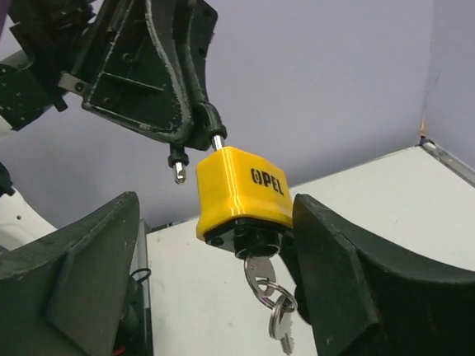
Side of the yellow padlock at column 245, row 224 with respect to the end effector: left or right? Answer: right
